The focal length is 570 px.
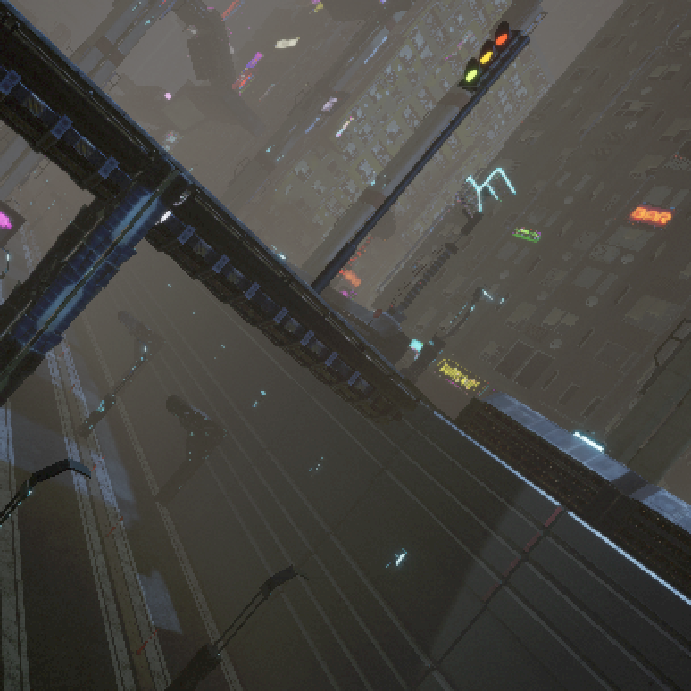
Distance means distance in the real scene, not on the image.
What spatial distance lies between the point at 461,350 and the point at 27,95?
2883 cm

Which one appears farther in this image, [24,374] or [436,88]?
[436,88]

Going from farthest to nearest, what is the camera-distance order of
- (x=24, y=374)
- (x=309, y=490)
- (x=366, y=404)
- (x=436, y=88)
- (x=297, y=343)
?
(x=436, y=88) > (x=309, y=490) > (x=366, y=404) > (x=297, y=343) > (x=24, y=374)

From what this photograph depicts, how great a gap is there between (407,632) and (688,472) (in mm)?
27447

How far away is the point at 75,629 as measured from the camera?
1622 cm

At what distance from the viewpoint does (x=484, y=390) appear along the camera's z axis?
1376 inches

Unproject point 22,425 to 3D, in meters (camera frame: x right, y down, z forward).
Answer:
(-14.28, 3.51, 23.90)

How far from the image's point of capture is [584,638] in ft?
50.2

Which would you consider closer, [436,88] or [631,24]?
[631,24]

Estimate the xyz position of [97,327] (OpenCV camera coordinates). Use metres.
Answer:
(-21.43, -1.58, 47.07)

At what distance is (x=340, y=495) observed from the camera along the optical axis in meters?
22.5

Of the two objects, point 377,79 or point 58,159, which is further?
point 377,79

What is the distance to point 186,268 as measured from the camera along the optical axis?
16.3 m

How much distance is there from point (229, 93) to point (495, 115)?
38.3 metres

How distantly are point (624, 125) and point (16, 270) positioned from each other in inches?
1821

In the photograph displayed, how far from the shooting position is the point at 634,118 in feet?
123

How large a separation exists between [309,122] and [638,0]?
27359mm

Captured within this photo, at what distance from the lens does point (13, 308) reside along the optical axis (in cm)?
1585

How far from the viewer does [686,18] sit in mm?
39650

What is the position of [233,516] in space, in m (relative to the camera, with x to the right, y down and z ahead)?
(-5.07, 7.51, 24.94)

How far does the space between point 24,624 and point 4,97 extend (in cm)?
1344

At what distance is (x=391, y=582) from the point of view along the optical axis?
63.3 feet

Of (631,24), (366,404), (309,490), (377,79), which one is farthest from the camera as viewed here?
(377,79)
